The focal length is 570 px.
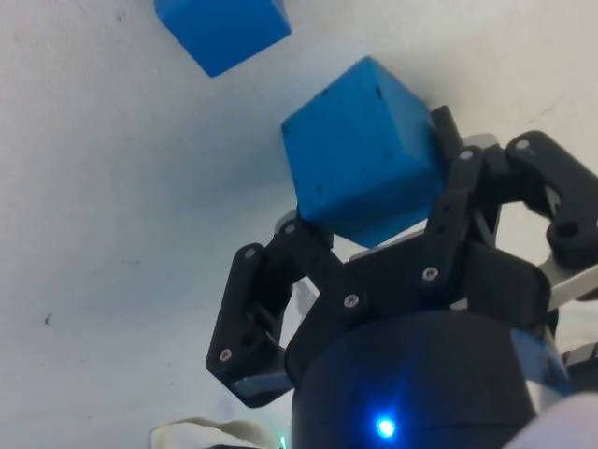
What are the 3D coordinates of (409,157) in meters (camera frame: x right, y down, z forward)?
(0.035, -0.025, 0.183)

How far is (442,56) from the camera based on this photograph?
8.99 inches

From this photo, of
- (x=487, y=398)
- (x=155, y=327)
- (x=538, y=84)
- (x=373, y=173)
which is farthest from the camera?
(x=155, y=327)

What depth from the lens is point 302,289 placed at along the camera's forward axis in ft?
1.253

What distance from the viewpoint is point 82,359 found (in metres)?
0.411

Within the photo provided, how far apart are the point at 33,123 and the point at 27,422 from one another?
380mm

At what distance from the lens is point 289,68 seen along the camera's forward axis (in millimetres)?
218

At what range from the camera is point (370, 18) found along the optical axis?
0.673 ft

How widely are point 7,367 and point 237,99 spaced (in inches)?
11.26

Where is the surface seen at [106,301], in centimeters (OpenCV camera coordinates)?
(-11.8, 4.0, 34.5)

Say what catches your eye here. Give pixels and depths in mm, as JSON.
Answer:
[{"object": "large blue block", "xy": [363, 154], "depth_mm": 194}]

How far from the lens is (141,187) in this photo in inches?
10.24

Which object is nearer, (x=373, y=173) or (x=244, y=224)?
(x=373, y=173)

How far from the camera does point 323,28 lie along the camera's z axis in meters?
0.205

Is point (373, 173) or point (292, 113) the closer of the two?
point (373, 173)

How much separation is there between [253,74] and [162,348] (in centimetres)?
26.6

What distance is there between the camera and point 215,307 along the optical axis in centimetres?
38.2

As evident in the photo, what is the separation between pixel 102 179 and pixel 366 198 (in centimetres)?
12.3
